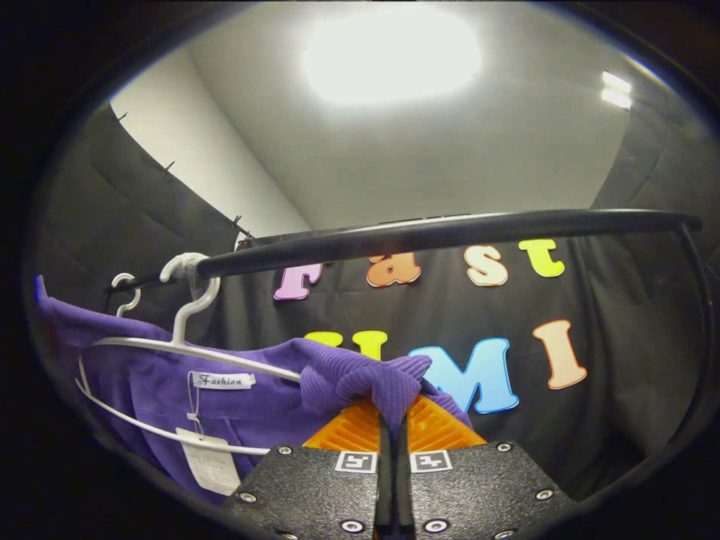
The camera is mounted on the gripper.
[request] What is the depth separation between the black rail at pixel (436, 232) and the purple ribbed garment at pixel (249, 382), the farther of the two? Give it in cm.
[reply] From the camera, the purple ribbed garment at pixel (249, 382) is more distant than the black rail at pixel (436, 232) by 4 cm.
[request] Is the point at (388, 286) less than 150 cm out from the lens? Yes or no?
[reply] yes
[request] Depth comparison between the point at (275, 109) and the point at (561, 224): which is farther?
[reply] Of the point at (275, 109) and the point at (561, 224), the more distant from the viewpoint is the point at (275, 109).
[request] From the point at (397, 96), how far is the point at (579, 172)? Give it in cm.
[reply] In the real scene, the point at (397, 96) and the point at (579, 172) are separated by 219 cm, point to point.
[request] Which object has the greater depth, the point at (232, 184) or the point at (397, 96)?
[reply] Given the point at (232, 184) and the point at (397, 96), the farther one from the lens is the point at (232, 184).
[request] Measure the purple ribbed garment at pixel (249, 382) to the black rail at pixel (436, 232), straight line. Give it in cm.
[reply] As the crow flies, the purple ribbed garment at pixel (249, 382) to the black rail at pixel (436, 232) is 18 cm.
